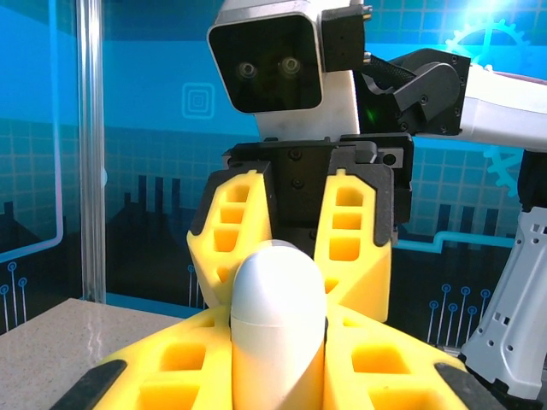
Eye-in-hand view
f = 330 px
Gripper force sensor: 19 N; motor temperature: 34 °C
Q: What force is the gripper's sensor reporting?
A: The gripper force sensor reads 19 N.
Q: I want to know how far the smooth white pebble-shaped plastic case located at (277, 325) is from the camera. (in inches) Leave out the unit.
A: 2.6
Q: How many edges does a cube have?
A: Twelve edges
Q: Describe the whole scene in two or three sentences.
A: Yellow gripper fingers close around a smooth white object with a rounded top. Behind it is another robot arm in white and black, with yellow fingers of its own. A speckled surface and a blue wall decorated with gears and circuit-like lines fill the background.
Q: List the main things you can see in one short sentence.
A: I can see yellow gripper fingers, a rounded white object, a white and black robot arm, a metal post, a speckled surface and a blue patterned wall.
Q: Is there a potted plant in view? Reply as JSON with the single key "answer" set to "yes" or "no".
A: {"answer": "no"}
